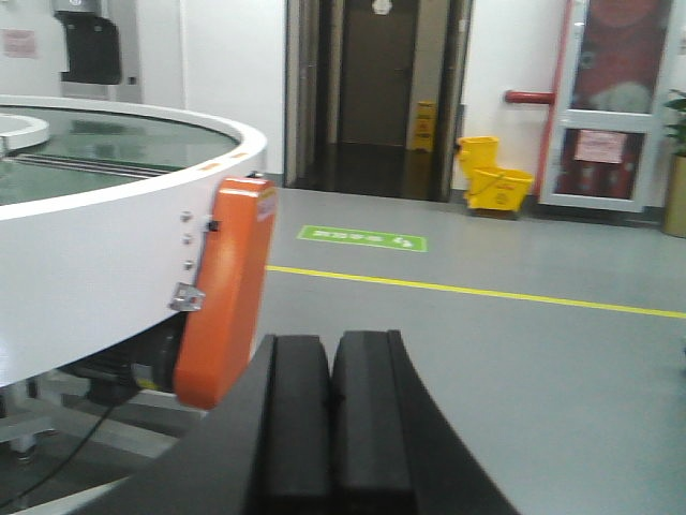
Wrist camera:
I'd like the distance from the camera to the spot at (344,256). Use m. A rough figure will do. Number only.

2.8

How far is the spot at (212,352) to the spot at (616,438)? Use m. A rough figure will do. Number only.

1.3

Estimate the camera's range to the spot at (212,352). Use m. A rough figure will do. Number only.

0.9

